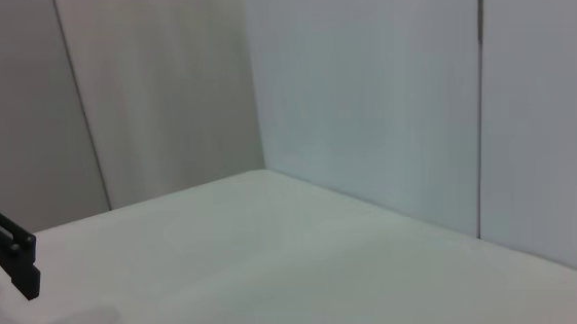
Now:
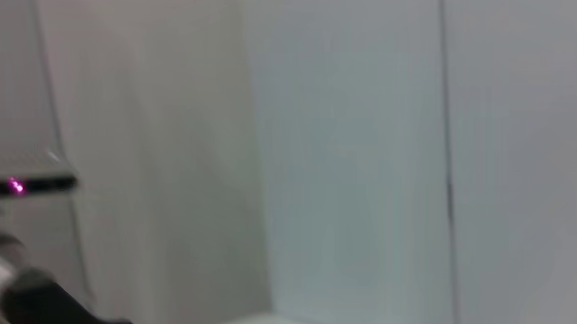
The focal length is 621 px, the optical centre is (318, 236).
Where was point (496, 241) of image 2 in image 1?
[548, 106]
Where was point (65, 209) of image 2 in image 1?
[62, 69]
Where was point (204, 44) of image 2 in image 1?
out of view
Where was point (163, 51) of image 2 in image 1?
out of view
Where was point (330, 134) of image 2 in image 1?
out of view
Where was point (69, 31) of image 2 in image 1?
out of view
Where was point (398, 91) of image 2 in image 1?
out of view
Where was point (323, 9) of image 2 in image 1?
out of view
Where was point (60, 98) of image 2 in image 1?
out of view
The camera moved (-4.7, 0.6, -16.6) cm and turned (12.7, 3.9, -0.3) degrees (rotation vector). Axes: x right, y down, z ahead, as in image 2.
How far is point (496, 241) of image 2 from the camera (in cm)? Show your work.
Same point in image 1: (548, 106)
Lens distortion: small
Corrected for the turn = (548, 106) rotated by (-12.7, -3.9, 0.3) degrees = (497, 248)
Parallax in y = 248 − 241 = 7 px, too small to triangulate
Estimated depth ≈ 66.6 cm
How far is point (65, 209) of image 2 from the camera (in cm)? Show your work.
Same point in image 1: (62, 69)
Lens distortion: small
Corrected for the turn = (62, 69) rotated by (-12.7, -3.9, 0.3) degrees = (21, 206)
Parallax in x = 21 − 65 = -44 px
Pixels from centre = 21 − 318 = -297 px
Depth = (focal length × move right − pixels from centre × move ahead) ÷ parallax = (621 × (-4.7) − (-297) × (-16.6)) ÷ (-44) = (-2918.7 − 4930.2) ÷ (-44) = -7848.9 ÷ (-44) = 178.4 cm
